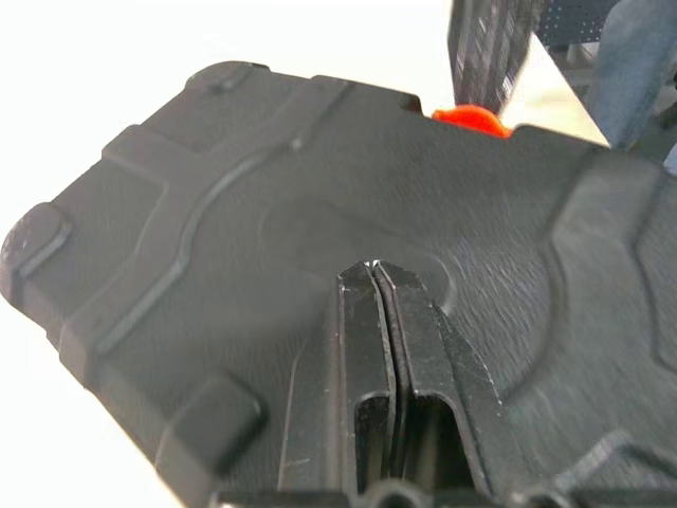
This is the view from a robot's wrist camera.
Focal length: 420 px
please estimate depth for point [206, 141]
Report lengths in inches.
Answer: around 6.1 inches
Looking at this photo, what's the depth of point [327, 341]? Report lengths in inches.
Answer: around 2.7 inches
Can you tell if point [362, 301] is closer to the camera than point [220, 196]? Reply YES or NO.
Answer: YES
